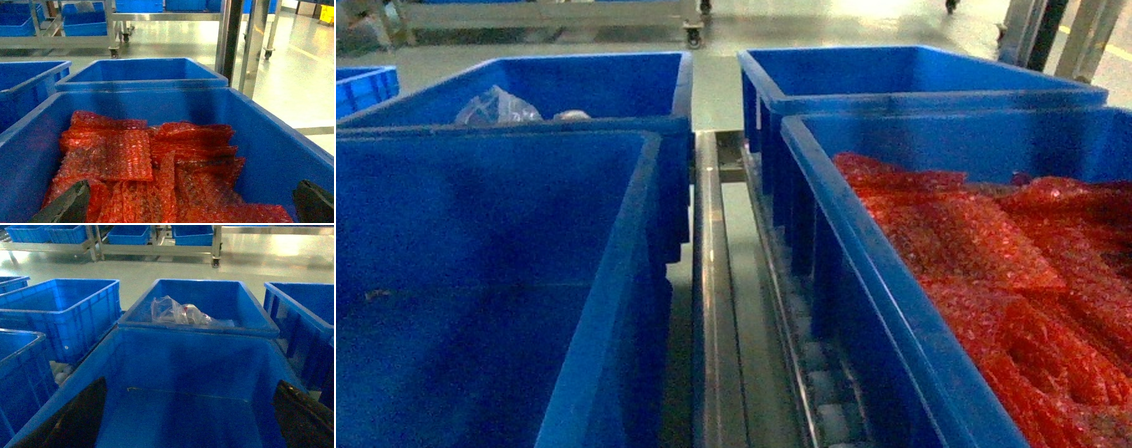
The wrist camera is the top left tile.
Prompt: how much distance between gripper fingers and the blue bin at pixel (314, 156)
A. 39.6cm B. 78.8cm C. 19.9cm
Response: C

